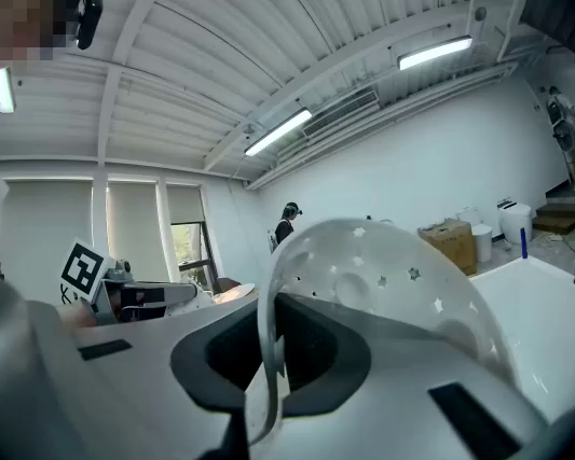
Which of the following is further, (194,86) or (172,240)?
(172,240)

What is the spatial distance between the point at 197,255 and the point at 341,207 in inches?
115.23

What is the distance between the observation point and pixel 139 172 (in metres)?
1.976

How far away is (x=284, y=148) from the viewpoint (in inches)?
123.02

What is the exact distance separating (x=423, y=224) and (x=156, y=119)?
424.6cm

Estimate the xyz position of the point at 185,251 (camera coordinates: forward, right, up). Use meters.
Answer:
(2.667, -1.881, -0.424)

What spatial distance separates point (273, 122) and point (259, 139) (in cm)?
39.7

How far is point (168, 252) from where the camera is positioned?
218.2 cm

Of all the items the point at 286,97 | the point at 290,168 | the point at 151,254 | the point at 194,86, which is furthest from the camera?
the point at 290,168

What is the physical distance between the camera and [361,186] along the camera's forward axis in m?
2.807

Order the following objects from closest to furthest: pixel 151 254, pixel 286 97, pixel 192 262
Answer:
pixel 286 97
pixel 151 254
pixel 192 262

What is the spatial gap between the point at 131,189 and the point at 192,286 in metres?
3.004

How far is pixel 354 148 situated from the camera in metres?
2.763

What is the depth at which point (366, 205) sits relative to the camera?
9.206ft

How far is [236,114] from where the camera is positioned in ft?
5.346

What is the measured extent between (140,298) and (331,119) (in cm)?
294.5

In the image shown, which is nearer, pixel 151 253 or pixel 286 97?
pixel 286 97

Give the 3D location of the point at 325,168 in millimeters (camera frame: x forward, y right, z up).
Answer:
(3139, 782, 1243)

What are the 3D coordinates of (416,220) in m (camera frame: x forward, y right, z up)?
(2.355, 2.172, 0.130)

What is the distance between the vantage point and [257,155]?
310.0cm

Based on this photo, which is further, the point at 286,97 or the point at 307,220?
the point at 307,220

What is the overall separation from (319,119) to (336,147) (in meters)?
0.763

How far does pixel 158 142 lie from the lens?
5.960 ft
